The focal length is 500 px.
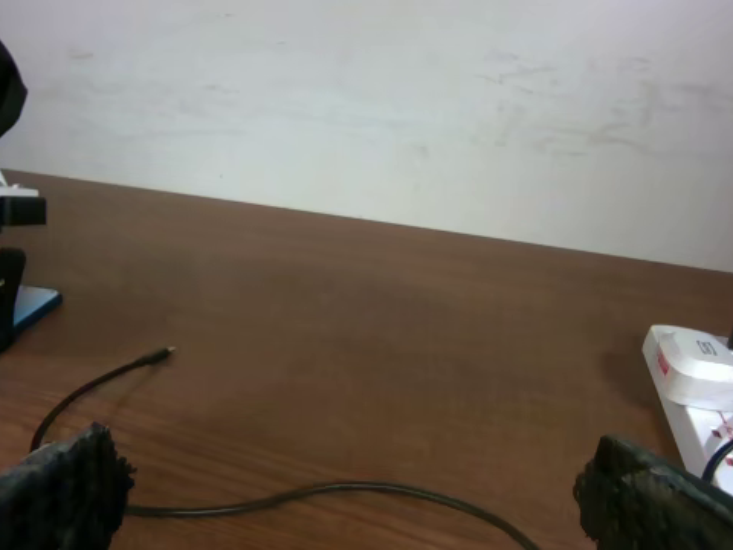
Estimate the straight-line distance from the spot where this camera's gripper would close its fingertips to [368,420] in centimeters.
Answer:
24.9

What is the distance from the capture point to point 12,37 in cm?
63.2

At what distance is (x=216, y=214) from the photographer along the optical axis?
63.2cm

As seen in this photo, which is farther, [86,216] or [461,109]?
[86,216]

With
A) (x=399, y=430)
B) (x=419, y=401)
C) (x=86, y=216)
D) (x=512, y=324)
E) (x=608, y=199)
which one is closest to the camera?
(x=399, y=430)

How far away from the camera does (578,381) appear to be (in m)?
0.385

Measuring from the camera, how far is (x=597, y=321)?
46.2cm

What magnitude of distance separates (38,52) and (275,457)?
64.1cm

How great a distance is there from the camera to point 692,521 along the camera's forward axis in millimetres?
67

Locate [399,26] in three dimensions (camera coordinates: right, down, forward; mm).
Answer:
(35, -266, 528)

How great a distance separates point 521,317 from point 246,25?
0.441 meters

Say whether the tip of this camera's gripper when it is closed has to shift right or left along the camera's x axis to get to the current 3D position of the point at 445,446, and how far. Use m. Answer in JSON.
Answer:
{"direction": "right", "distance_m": 0.053}

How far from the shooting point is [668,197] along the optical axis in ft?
1.804

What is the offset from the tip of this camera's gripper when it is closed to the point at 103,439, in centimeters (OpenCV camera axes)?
(-4.7, -0.4, -0.4)

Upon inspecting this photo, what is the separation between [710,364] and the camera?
320 mm

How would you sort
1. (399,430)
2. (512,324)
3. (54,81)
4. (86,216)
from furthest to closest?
(54,81)
(86,216)
(512,324)
(399,430)

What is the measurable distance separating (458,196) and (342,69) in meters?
0.200

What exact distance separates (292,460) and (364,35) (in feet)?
1.464

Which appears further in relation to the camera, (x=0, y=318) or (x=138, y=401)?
(x=0, y=318)

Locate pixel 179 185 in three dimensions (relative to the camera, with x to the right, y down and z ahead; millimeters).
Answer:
(-260, -124, 681)

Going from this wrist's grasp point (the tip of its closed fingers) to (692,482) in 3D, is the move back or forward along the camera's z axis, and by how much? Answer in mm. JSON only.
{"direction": "back", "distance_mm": 21}

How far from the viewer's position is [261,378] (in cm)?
36.6

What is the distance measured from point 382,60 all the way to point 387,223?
0.632 feet

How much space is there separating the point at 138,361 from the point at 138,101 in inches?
16.26

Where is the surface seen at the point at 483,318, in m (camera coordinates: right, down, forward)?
(0.107, 0.040, 0.456)

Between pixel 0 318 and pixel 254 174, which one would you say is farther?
pixel 254 174

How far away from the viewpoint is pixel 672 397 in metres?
0.335
